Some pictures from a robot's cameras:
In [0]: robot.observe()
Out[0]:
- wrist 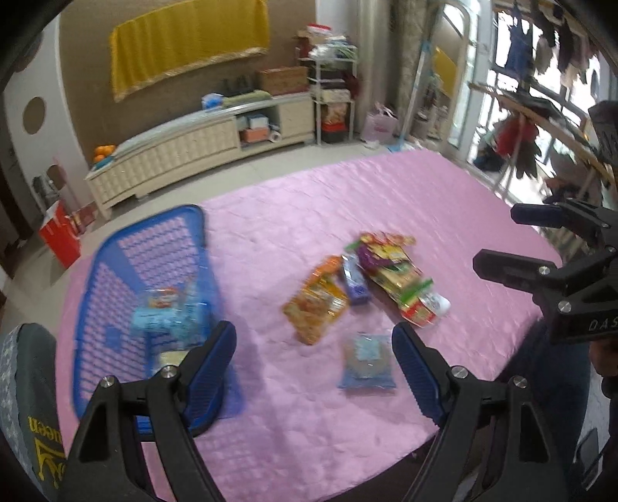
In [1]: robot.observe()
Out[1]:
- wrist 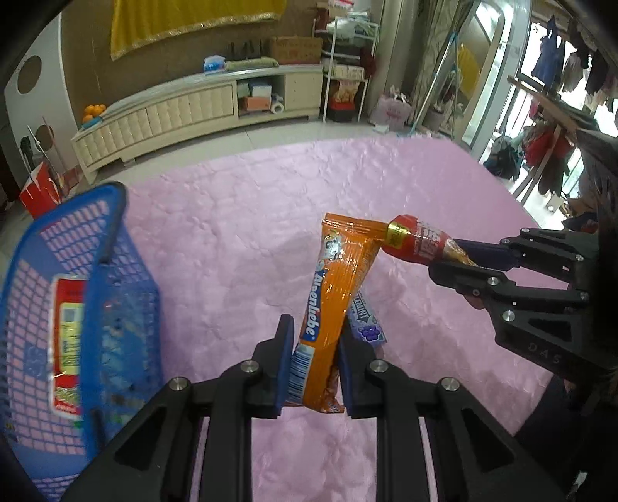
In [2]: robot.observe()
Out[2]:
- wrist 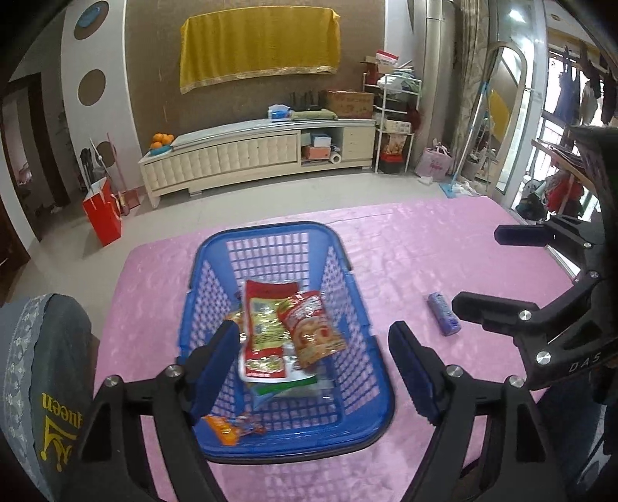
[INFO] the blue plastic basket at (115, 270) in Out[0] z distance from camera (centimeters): 25
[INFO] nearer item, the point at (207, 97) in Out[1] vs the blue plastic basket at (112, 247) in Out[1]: blue plastic basket at (112, 247) in Out[1]
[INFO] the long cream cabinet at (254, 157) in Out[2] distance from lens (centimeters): 142
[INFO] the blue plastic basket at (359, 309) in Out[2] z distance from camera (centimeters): 22
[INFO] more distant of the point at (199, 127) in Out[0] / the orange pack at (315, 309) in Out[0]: point at (199, 127) in Out[0]
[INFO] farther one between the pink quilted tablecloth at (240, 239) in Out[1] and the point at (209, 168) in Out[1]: point at (209, 168) in Out[1]
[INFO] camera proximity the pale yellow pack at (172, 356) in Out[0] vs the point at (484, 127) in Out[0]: pale yellow pack at (172, 356) in Out[0]
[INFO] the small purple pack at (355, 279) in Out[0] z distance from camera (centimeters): 31
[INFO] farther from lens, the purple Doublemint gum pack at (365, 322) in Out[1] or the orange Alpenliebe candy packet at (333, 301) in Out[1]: purple Doublemint gum pack
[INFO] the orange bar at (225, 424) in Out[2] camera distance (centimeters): 17
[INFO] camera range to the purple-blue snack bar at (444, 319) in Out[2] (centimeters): 32
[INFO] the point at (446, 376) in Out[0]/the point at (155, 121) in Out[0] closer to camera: point at (446, 376) in Out[0]
